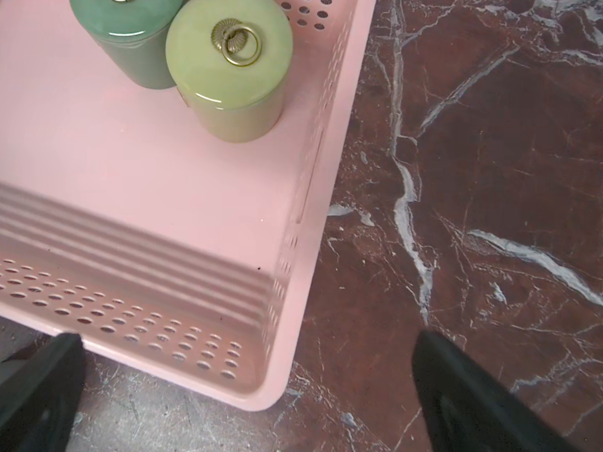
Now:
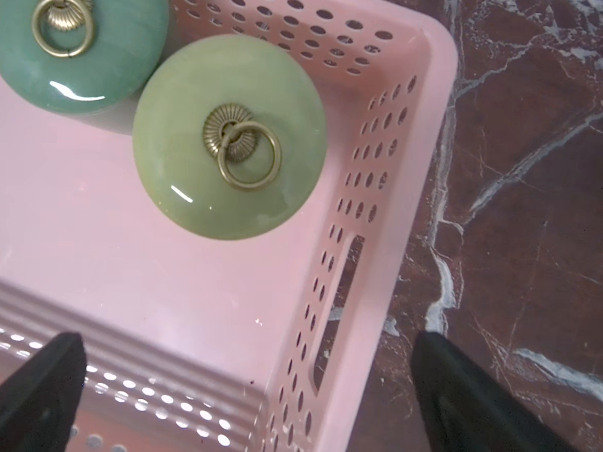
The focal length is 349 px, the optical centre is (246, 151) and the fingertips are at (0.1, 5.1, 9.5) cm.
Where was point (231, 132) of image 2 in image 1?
[229, 32]
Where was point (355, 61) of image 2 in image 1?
[317, 16]
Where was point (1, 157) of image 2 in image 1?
[62, 112]
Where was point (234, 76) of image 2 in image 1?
[229, 4]
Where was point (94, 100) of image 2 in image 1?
[140, 33]
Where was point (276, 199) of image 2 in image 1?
[260, 73]
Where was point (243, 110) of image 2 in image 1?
[236, 22]
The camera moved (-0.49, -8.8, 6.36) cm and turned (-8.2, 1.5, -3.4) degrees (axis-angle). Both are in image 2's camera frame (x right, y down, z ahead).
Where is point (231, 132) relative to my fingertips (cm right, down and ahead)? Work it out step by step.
Same point in image 1: (229, 32)
Lens distortion: small, but non-square pixels can throw off triangulation
Estimated depth ≈ 13.0 cm
Right of the camera = (x − centre x) × depth ÷ focal length = (231 − 246) × 13.0 ÷ 349 = -0.6 cm
Down from the camera = (y − centre y) × depth ÷ focal length = (132 − 151) × 13.0 ÷ 349 = -0.7 cm
From the fingertips = (right, down, depth) − fingertips = (-0.6, -0.7, 13.0) − (0.1, 5.1, 9.5) = (-0.7, -5.8, 3.5) cm
Between the fingers? no
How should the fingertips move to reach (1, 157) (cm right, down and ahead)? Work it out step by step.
Same point in image 1: (62, 112)
Lens distortion: small
Corrected for the turn = (62, 112) rotated by (8.2, -1.5, 3.4) degrees = (49, 48)
Shift in y = 48 − 157 = -109 px
Pixels from centre = 48 − 151 = -103 px
Depth = (focal length × move down − pixels from centre × move ahead) ÷ shift = (349 × (-8.8) − (-103) × 6.36) ÷ (-109) = (-3071.2 − (-655.08)) ÷ (-109) = -2416.12 ÷ (-109) = 22.2 cm
Right of the camera = (x − centre x) × depth ÷ focal length = (1 − 246) × 22.2 ÷ 349 = -15.6 cm
Down from the camera = (y − centre y) × depth ÷ focal length = (157 − 151) × 22.2 ÷ 349 = 0.4 cm
From the fingertips = (right, down, depth) − fingertips = (-15.6, 0.4, 22.2) − (0.1, 5.1, 9.5) = (-15.7, -4.7, 12.7) cm
Between the fingers? no
